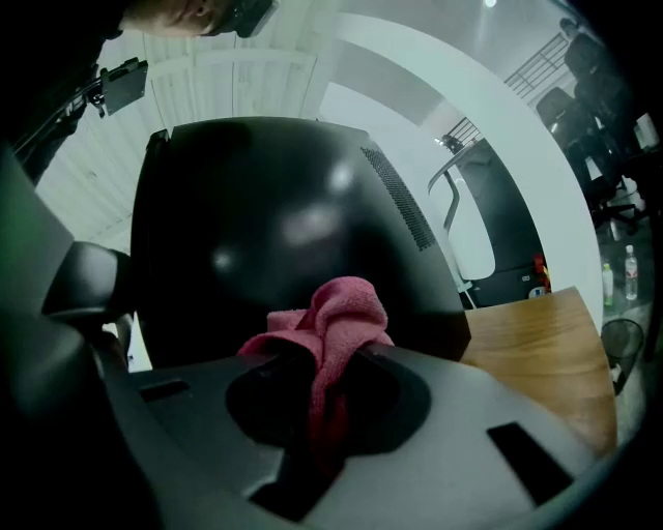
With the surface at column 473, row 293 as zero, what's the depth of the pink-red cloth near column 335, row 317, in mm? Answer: -797
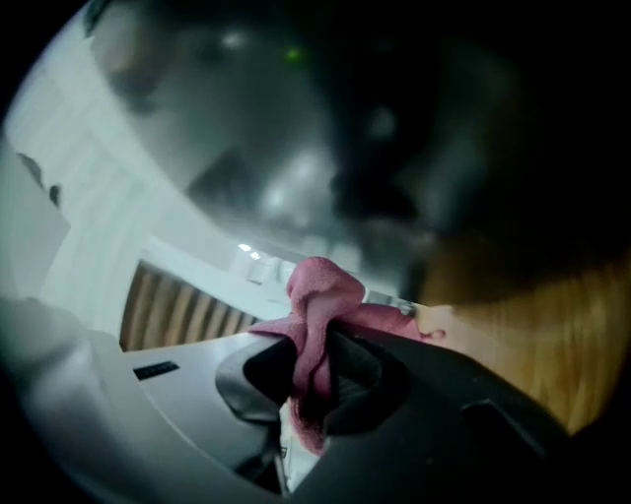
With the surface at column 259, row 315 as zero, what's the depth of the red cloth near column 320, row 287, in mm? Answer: -819
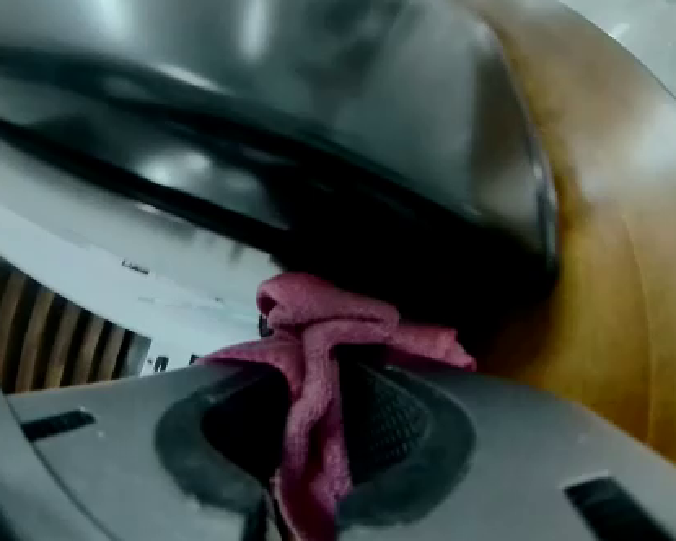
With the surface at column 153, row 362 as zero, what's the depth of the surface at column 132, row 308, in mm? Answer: -476
